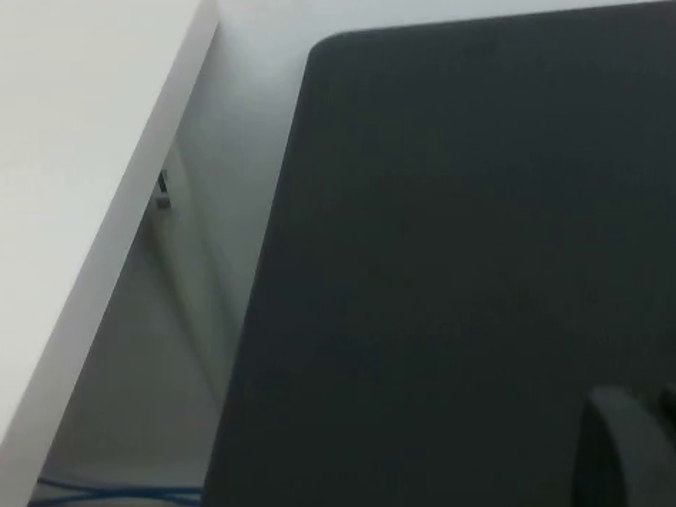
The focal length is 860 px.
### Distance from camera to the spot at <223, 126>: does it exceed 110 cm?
no

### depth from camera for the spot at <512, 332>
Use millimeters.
Maybe 378 mm.

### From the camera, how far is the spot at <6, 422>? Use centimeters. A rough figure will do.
I'd say 33 cm.

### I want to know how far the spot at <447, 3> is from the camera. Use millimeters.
Roughly 537 mm from the viewpoint.

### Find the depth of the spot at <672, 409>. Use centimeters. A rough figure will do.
Looks like 11 cm.

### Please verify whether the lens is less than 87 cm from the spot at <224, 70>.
yes

